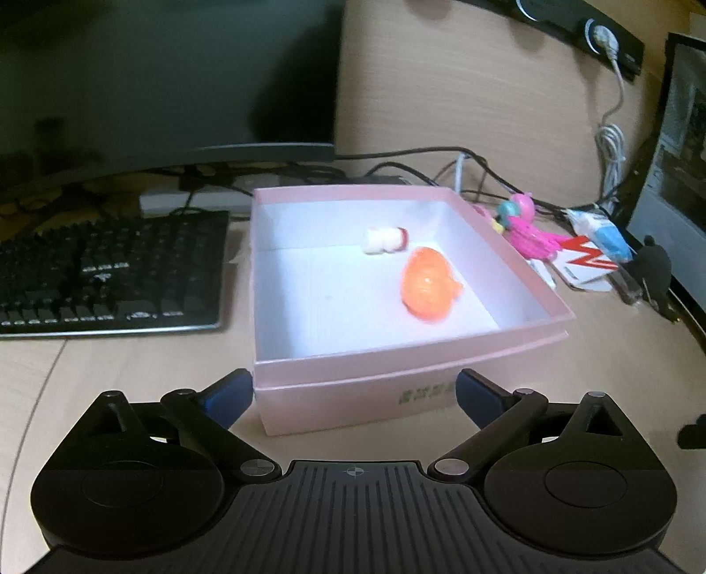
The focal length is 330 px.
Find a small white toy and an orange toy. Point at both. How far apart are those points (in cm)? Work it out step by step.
Small white toy: pixel (385, 239), depth ≈ 31.7 cm
Orange toy: pixel (427, 283), depth ≈ 26.5 cm
Difference in the image plane ≈ 5.2 cm
Depth difference = 31.7 − 26.5 = 5.2 cm
Total distance = √(difference in the image plane² + depth difference²) = √(5.2² + 5.2²) = 7.4 cm
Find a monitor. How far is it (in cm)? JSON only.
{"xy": [167, 79], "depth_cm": 22.0}
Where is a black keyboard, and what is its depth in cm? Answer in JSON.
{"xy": [106, 273], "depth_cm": 22.4}
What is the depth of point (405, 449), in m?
0.178
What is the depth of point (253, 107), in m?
0.253
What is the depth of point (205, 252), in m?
0.250
